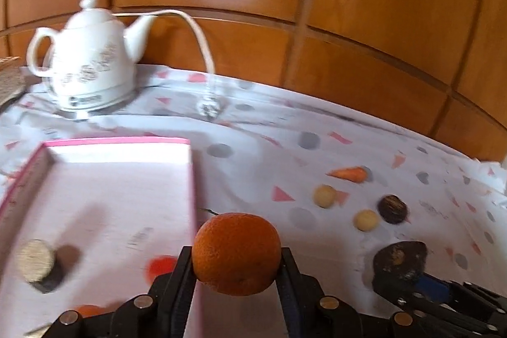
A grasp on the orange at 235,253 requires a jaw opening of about 0.037 m.
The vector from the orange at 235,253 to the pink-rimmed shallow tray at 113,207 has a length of 0.168 m.
